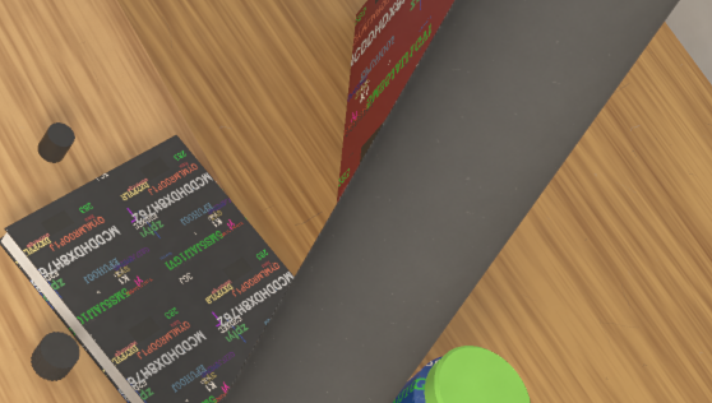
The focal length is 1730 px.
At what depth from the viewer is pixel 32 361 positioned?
38.30 inches

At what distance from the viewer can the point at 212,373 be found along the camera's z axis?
1.010 metres

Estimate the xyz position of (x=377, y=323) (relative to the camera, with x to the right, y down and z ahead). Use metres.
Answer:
(0.007, 0.043, 0.604)

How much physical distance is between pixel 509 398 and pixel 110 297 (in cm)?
23.8

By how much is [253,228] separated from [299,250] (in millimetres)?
44

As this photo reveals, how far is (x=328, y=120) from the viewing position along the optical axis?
3.887 ft

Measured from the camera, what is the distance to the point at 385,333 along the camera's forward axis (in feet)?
1.995

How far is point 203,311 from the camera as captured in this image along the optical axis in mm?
1030

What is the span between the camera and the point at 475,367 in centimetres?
97.6

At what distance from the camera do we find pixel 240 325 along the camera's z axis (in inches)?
40.85

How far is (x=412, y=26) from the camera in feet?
3.710

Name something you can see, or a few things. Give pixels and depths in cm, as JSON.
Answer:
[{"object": "book", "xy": [155, 285], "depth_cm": 102.4}, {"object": "cap", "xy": [56, 142], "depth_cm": 103.9}]

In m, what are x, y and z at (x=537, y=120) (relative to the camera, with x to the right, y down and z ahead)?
(0.055, -0.025, 0.524)

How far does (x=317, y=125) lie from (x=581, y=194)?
217 mm

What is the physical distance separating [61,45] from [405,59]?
220 mm
